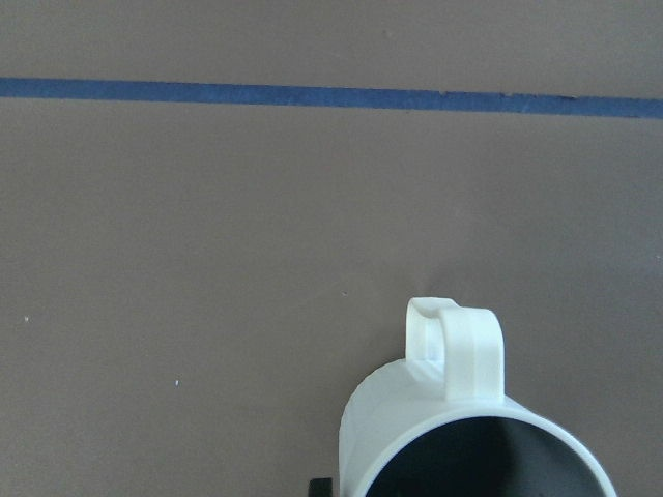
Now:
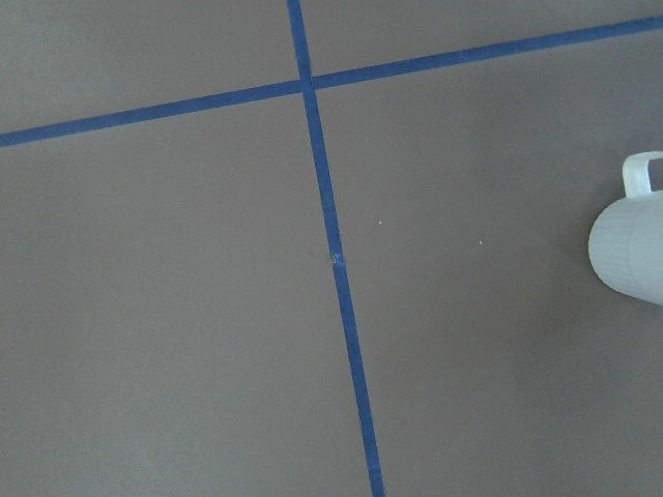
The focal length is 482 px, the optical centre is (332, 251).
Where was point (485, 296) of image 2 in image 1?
[168, 470]
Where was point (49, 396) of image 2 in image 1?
out of view
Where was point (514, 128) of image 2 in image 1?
[263, 216]
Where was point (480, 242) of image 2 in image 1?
[176, 382]
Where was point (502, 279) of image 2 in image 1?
[201, 447]
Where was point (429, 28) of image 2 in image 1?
[164, 41]
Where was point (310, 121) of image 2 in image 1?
out of view
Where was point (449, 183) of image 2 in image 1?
[146, 280]
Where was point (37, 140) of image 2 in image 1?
out of view
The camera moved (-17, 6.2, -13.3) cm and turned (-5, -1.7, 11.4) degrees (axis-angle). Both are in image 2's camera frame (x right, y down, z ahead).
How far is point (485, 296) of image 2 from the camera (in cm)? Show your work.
In image 1: (168, 470)
Lens distortion: small
With the camera's turn undone = (168, 470) rotated by (5, 1.7, -11.4) degrees = (230, 445)
Disparity in x = 230 - 485 = -255 px
Pixels from centre = 230 - 332 = -102 px
Depth = (focal length * move right - pixels from centre * move ahead) / disparity = (482 * (-17) - (-102) * (-13.3)) / (-255) = (-8194 - 1356.6) / (-255) = -9550.6 / (-255) = 37.5 cm
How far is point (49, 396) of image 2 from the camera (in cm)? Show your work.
In image 1: out of view, so can't triangulate
Estimated depth: about 38.2 cm
